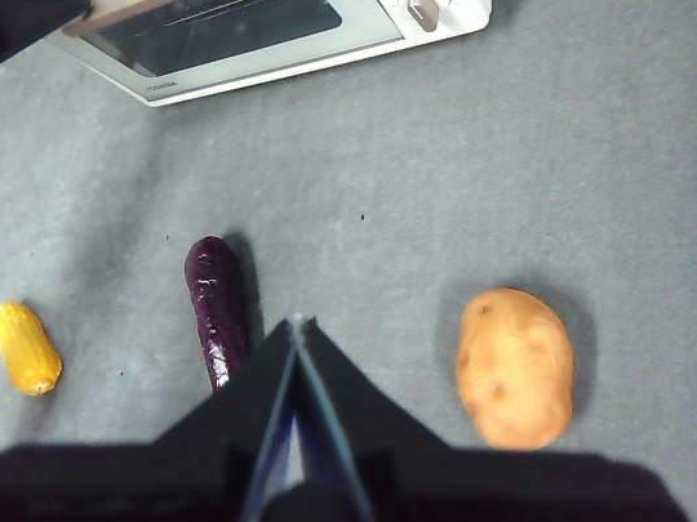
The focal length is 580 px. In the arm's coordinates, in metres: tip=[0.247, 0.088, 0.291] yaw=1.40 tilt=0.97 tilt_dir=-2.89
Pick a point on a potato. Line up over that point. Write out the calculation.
Potato: pixel (514, 366)
Where the gripper would land: (538, 454)
Offset right in the image ≈ 0.004 m
Offset up in the image ≈ 0.039 m
Image right, in the arm's axes = (cos(yaw), sin(yaw)) = (cos(1.40), sin(1.40)) = (0.170, 0.985)
Image up, in the arm's axes = (-sin(yaw), cos(yaw)) = (-0.985, 0.170)
Move = offset right · image right + offset up · image up = 0.004 · (0.170, 0.985) + 0.039 · (-0.985, 0.170) = (-0.038, 0.011) m
Target = tip + move = (0.247, 0.088) + (-0.038, 0.011) = (0.209, 0.099) m
Length of the move = √((-0.038)² + 0.011²) = 0.040 m
Lined up before the move (within 0.02 m)? 0.040 ≥ 0.02, so no
